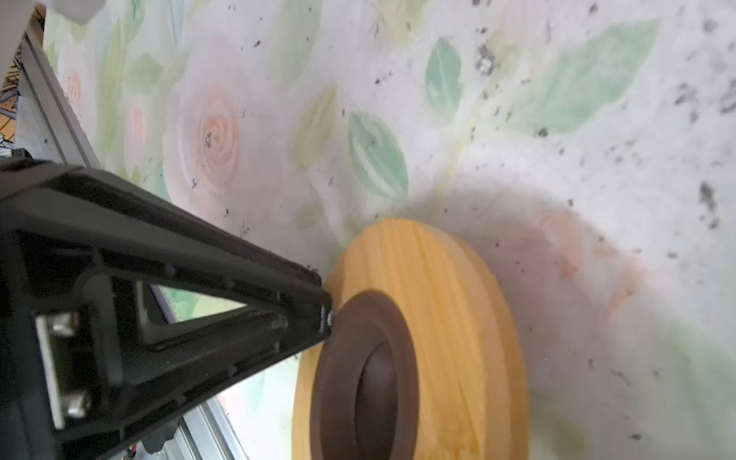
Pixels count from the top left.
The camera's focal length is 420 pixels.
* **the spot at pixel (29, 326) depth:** 9.3 cm
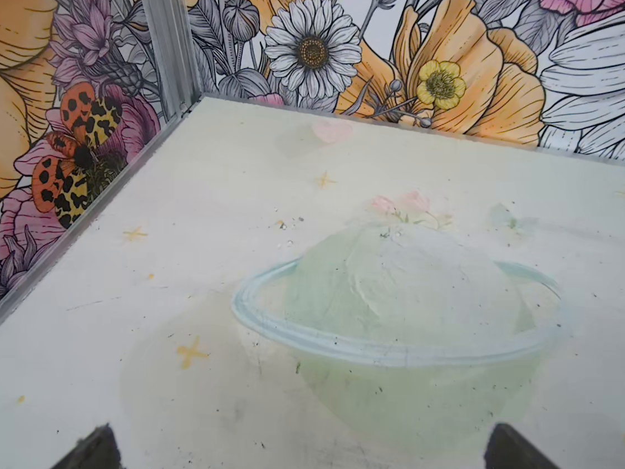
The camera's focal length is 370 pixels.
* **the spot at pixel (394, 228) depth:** 36.5 cm
